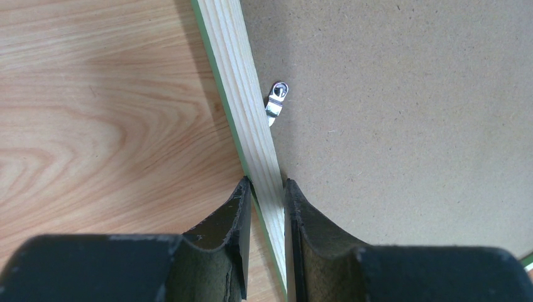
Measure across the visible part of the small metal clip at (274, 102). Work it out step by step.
Real size: about 2.0 cm
Opposite edges: (268, 120), (282, 82)
Apparent size = sqrt((282 - 268)^2 + (120 - 82)^2) = 40 px
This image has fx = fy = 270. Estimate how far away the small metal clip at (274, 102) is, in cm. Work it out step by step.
Distance from the camera = focal length * real size / apparent size = 270 * 2.0 / 40 = 13.5 cm
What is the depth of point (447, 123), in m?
0.18
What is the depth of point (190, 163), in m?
0.14
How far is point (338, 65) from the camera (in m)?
0.14
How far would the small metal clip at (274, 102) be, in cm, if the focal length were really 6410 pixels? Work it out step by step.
Distance from the camera = focal length * real size / apparent size = 6410 * 2.0 / 40 = 320.5 cm
